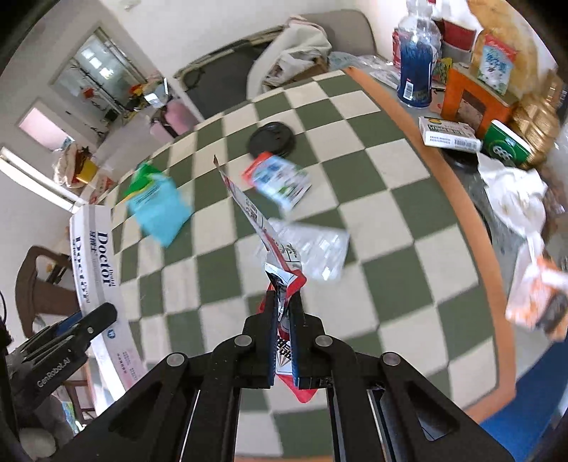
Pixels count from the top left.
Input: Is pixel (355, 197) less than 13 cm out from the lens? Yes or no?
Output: no
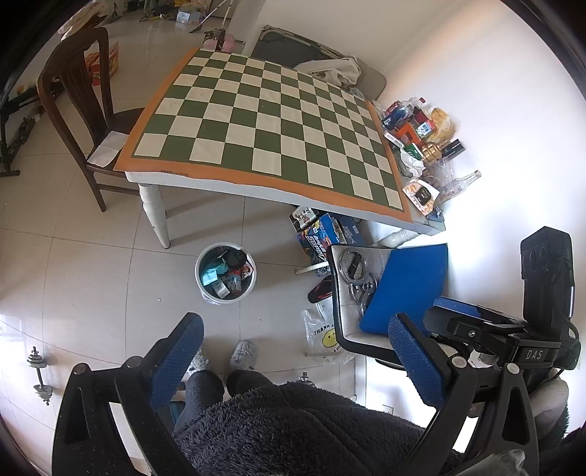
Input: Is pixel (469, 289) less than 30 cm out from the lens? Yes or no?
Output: no
